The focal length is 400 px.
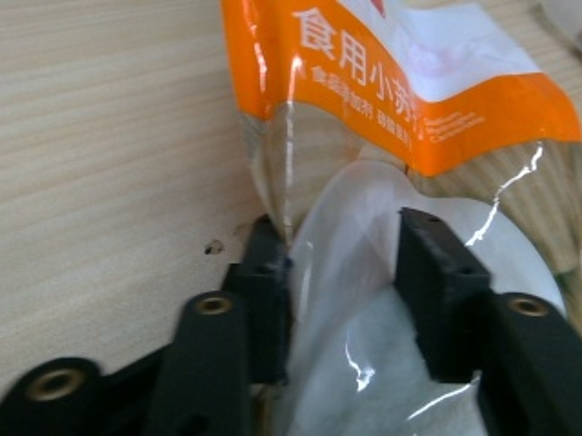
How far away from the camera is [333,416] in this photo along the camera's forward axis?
7.8 centimetres

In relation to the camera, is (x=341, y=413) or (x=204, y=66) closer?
(x=341, y=413)

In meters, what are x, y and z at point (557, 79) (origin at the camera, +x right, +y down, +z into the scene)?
(0.136, -0.071, 0.194)

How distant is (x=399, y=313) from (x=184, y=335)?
50 millimetres

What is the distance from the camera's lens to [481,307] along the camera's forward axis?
71 mm

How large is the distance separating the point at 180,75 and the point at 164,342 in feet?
0.340

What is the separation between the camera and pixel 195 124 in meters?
0.151

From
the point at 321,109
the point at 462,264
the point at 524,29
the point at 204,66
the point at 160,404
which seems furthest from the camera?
the point at 524,29

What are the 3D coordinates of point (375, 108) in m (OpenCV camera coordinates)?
(0.025, -0.032, 0.115)

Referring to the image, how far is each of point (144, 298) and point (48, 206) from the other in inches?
1.75

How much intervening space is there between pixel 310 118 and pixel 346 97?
1.6 cm

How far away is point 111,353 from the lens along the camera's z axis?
0.112m

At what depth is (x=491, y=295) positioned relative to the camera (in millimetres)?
70

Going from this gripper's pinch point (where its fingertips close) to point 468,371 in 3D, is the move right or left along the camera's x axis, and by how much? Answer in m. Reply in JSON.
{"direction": "right", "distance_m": 0.020}

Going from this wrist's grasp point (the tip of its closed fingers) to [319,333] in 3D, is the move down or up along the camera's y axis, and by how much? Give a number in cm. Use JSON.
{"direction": "down", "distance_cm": 1.7}

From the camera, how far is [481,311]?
0.234ft

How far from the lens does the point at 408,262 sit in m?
0.089

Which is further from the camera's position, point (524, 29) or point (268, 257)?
point (524, 29)

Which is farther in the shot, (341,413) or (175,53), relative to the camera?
(175,53)

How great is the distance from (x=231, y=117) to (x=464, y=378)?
0.121 meters

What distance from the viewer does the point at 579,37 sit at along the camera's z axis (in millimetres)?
197

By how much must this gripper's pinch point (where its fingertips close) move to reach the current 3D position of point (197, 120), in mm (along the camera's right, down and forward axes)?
(-51, -44, 39)

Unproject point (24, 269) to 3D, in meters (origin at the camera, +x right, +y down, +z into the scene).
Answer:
(-0.078, 0.015, 0.119)

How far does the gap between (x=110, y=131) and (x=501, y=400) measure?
5.61 inches

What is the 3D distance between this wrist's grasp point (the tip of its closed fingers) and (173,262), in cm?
5.5

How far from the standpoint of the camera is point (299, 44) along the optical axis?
0.096 m

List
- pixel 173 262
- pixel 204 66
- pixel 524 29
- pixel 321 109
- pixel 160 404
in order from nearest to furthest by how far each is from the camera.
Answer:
1. pixel 160 404
2. pixel 321 109
3. pixel 173 262
4. pixel 204 66
5. pixel 524 29
